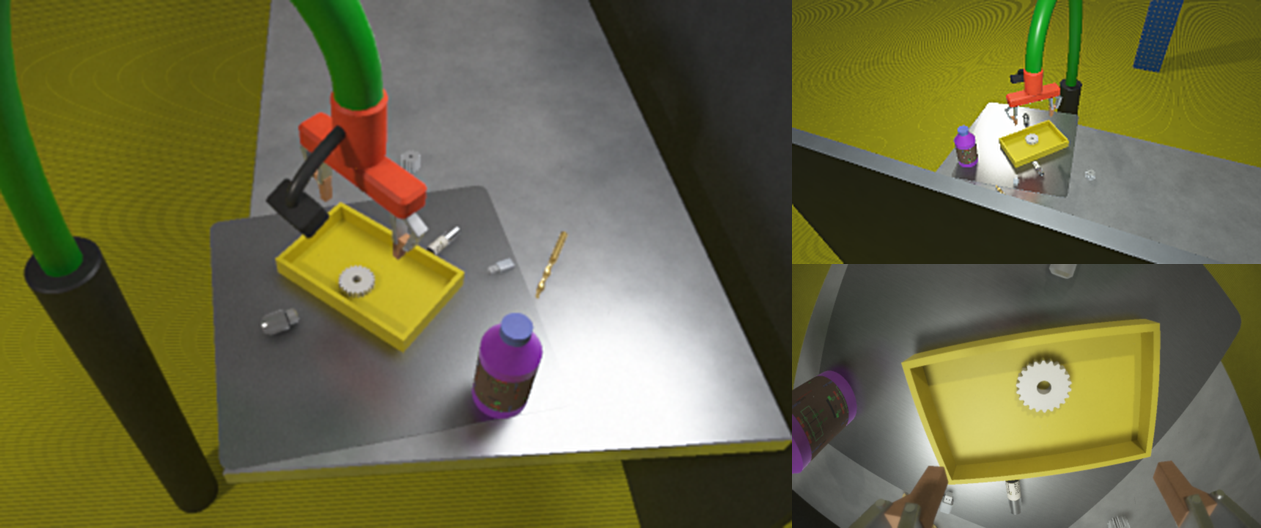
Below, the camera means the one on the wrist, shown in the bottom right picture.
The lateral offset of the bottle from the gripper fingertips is 186mm left.
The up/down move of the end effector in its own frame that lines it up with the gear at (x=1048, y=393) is 5mm up.
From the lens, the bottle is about 151mm away.
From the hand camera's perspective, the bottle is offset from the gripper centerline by 5mm up.
